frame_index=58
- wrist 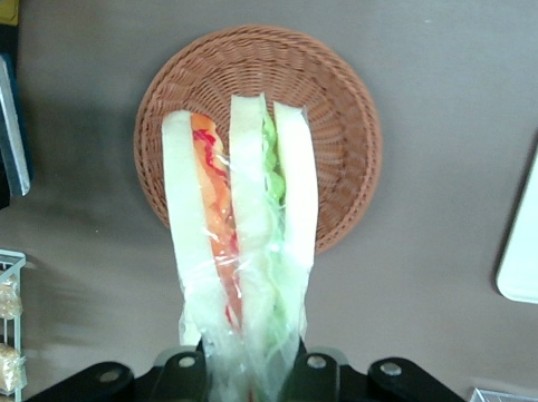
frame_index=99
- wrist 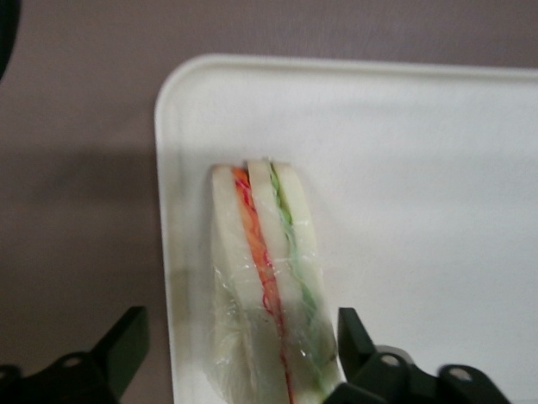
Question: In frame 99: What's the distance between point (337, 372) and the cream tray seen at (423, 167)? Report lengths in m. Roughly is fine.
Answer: 0.13 m or so.

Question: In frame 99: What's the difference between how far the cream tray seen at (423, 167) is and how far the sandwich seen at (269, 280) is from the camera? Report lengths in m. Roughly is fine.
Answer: The cream tray seen at (423, 167) is farther by 0.06 m.

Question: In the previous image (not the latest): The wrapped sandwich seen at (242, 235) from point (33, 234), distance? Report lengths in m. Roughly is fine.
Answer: Best guess: 0.59 m.

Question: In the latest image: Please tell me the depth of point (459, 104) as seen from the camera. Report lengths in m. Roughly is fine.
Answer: Its depth is about 0.20 m.

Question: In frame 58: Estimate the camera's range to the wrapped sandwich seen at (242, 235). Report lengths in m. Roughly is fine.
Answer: The camera is 0.13 m from the wrapped sandwich seen at (242, 235).

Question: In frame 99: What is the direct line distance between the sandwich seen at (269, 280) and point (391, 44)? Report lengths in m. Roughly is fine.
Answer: I'd say 0.15 m.

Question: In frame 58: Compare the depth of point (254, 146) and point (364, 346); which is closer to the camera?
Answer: Should be point (254, 146).

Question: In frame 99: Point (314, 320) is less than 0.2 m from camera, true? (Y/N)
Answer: Y.

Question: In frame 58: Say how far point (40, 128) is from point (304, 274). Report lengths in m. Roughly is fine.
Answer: Roughly 0.55 m.

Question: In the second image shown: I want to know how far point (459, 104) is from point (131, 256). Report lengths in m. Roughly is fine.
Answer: roughly 0.22 m

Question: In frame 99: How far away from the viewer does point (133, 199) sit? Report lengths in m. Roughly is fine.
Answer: It's about 0.20 m away.

